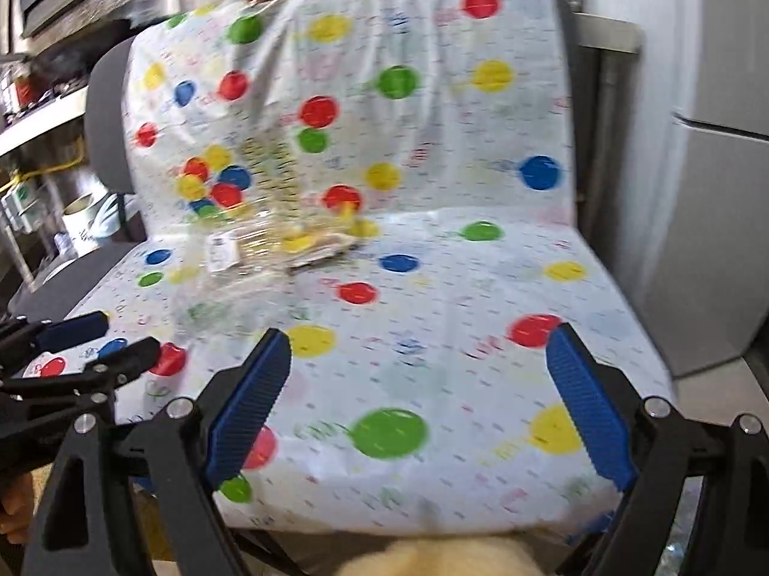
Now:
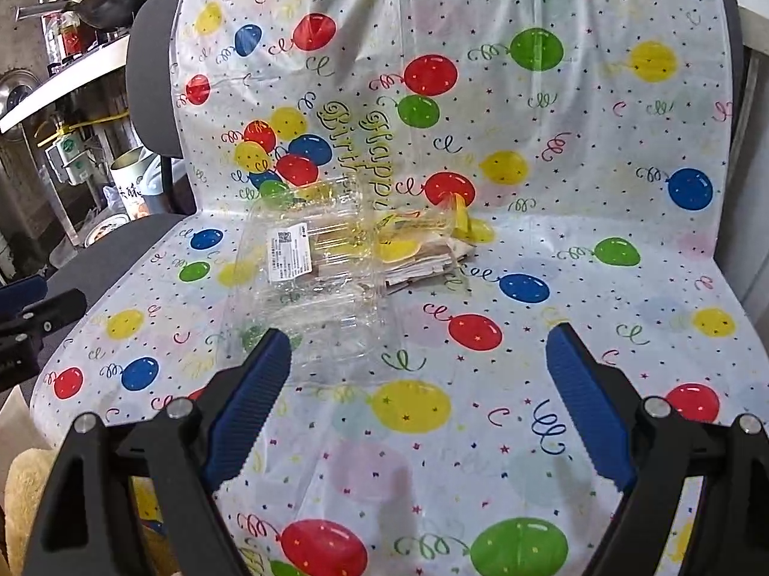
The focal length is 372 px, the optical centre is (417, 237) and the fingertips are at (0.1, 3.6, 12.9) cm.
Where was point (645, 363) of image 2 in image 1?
[495, 303]
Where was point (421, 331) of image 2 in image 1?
[317, 295]
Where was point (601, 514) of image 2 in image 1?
[456, 406]
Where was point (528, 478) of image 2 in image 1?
[395, 382]
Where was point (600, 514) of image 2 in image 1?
[455, 406]
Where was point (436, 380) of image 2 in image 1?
[327, 324]
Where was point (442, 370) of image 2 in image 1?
[332, 317]
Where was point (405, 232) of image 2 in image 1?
[308, 232]
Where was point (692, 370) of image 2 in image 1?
[540, 305]
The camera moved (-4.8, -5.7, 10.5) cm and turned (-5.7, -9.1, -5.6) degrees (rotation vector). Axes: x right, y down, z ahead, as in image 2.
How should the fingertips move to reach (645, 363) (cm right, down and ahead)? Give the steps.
In image 1: (495, 303)
Lens distortion: too large to triangulate
Depth ≈ 23.0 cm
Right of the camera ≈ 17.2 cm
Down from the camera ≈ 9.5 cm
Offset = (right, down, depth) - fingertips = (17.2, 9.5, 23.0) - (0.1, 3.6, 12.9) = (17.1, 5.9, 10.1) cm
Would closing now pinch that exact spot? no
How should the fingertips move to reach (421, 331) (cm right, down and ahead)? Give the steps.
In image 1: (317, 295)
Lens distortion: small
With the camera's turn undone = (317, 295) rotated by (5.7, 9.1, 5.6) degrees = (376, 250)
Shift in y = 250 - 331 = -81 px
Pixels from centre = 250 - 237 = 13 px
Depth = (focal length × move down - pixels from centre × move ahead) / shift = (372 × (-5.7) - 13 × 10.5) / (-81) = (-2120.4 - 136.5) / (-81) = -2256.9 / (-81) = 27.9 cm
Right of the camera ≈ 0.3 cm
Down from the camera ≈ 7.3 cm
Offset = (right, down, depth) - fingertips = (0.3, 7.3, 27.9) - (0.1, 3.6, 12.9) = (0.2, 3.7, 15.0) cm
Would closing now pinch that exact spot? no
